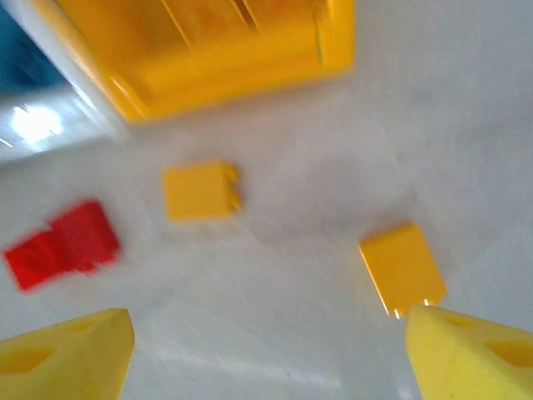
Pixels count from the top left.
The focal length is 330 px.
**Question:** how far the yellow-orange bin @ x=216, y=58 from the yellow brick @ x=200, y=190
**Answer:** 70 millimeters

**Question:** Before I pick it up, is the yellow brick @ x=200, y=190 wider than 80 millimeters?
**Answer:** No

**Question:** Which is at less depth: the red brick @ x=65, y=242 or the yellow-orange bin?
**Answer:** The yellow-orange bin

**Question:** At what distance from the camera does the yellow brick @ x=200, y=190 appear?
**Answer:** 184 millimeters

